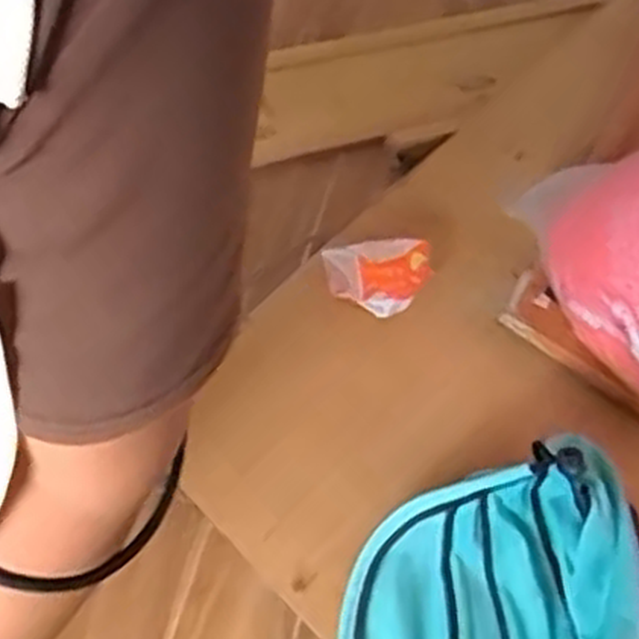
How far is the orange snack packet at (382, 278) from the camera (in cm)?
139.3
